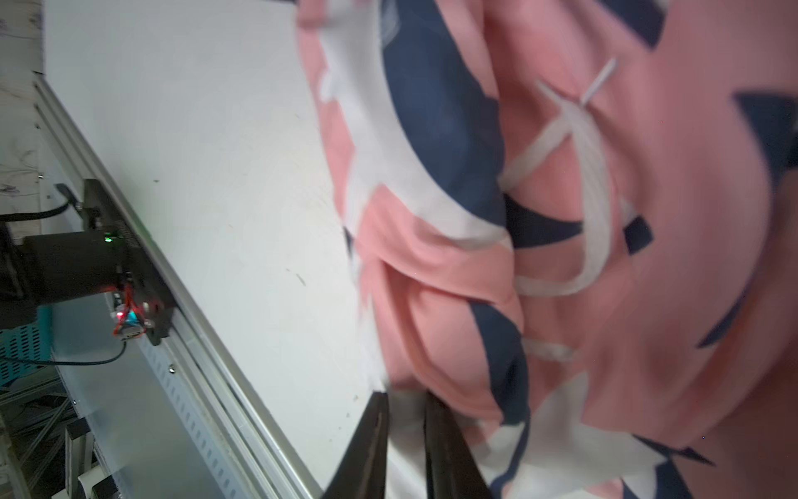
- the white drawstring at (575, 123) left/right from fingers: Right by 5.3cm
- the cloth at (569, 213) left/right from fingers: Right by 5.6cm
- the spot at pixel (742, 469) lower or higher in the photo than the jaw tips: Lower
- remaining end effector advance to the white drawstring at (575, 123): 3.1cm
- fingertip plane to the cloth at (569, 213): 2.6cm
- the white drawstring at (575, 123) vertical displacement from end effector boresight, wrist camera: Up by 8.1cm
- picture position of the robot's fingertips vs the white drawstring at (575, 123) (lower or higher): Lower
